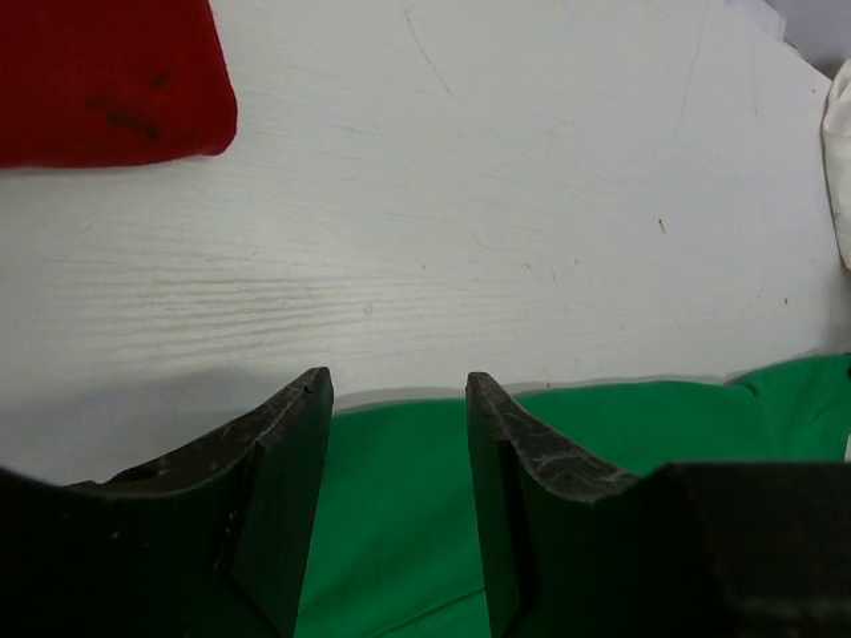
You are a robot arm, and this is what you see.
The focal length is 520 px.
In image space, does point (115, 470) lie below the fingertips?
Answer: Yes.
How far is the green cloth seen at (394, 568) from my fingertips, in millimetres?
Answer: The green cloth seen at (394, 568) is 95 millimetres away.
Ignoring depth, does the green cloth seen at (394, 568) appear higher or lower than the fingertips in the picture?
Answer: The green cloth seen at (394, 568) is lower in the picture.
